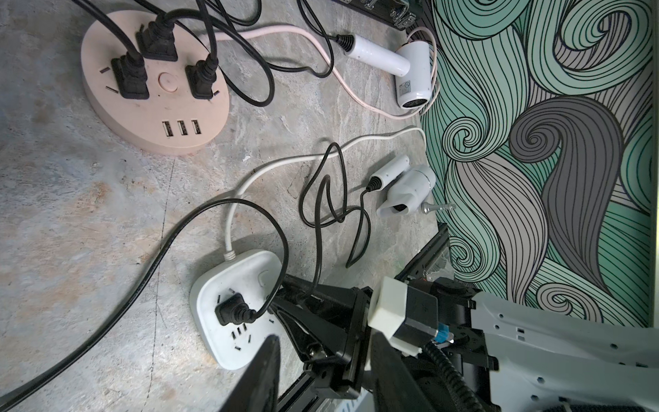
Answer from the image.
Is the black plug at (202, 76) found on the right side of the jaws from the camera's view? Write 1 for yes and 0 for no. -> 0
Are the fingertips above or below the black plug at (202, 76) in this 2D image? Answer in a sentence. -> The fingertips appear below the black plug at (202, 76) in the 2D image.
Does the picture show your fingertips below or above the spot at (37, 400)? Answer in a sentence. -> The fingertips appear above the spot at (37, 400) in the picture.
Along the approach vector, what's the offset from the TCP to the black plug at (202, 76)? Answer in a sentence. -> The approach-axis offset between the TCP and the black plug at (202, 76) is 16.7 cm.
